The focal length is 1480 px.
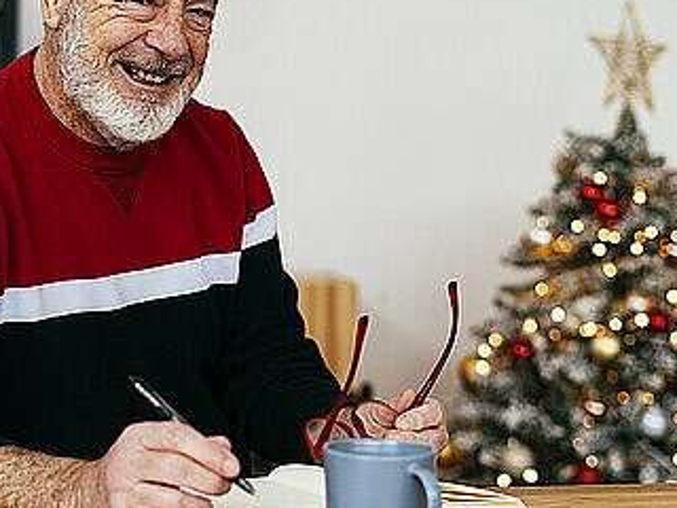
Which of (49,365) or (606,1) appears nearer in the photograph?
(49,365)

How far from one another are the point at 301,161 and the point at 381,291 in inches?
16.9

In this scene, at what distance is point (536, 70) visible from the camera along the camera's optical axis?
4219 mm

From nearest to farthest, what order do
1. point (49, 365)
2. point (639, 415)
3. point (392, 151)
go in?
1. point (49, 365)
2. point (639, 415)
3. point (392, 151)

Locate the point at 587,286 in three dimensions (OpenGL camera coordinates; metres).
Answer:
(0.60, -0.08, -3.60)

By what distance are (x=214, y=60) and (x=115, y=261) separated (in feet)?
7.23

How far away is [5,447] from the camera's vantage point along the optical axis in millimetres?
1433

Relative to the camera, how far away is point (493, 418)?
11.7ft

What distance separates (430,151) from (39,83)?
235 centimetres

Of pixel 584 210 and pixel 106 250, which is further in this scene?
pixel 584 210

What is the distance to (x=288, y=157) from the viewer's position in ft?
13.4

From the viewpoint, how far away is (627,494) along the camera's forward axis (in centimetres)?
159

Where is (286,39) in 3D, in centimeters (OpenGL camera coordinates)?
(-14, 59, -404)

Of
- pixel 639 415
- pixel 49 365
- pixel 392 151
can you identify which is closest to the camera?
pixel 49 365

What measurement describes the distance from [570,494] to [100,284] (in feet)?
2.11

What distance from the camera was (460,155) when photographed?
419 centimetres

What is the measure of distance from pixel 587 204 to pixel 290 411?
71.9 inches

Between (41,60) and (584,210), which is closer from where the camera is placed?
(41,60)

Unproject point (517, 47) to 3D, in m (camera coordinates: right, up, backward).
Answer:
(0.50, 0.58, -4.20)

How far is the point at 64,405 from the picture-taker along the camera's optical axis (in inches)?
72.0

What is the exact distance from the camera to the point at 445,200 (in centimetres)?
421

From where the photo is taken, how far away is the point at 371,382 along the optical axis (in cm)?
415

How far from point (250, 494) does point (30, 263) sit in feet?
1.67
